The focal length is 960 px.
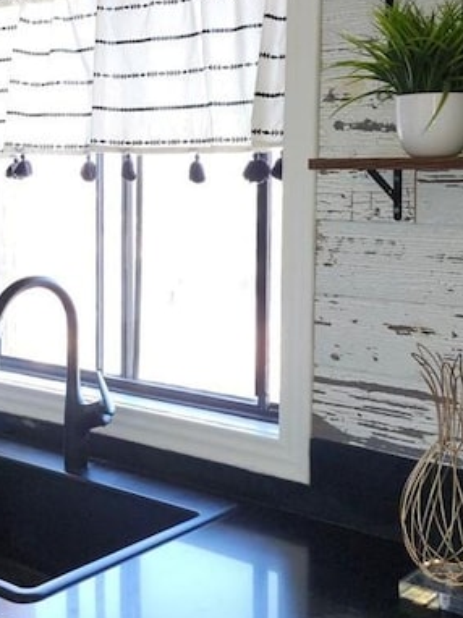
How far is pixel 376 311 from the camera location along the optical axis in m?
1.69

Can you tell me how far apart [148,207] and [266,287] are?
38 cm

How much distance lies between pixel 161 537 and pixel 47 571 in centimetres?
47

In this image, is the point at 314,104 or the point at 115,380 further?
the point at 115,380

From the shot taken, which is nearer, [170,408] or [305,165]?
[305,165]

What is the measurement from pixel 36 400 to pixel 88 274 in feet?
1.08

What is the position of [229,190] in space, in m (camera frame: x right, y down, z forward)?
(-0.01, -0.26, 2.08)

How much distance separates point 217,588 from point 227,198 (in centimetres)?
90

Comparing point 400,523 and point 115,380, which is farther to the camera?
point 115,380

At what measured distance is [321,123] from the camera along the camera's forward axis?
1.72m

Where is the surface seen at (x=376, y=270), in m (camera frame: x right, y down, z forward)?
(0.25, -0.07, 1.68)

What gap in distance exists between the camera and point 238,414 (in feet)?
6.68

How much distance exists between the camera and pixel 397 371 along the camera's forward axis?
1.67 meters

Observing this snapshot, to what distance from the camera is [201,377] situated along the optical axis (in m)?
2.16

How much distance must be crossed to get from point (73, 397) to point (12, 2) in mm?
946

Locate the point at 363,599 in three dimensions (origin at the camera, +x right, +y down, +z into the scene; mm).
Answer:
(195, 430, 1460)

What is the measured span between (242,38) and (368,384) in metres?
0.71

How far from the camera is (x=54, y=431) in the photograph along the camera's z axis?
221cm

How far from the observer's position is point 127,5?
201cm

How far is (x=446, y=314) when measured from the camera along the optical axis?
1.61 metres

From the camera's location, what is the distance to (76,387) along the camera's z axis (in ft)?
6.60
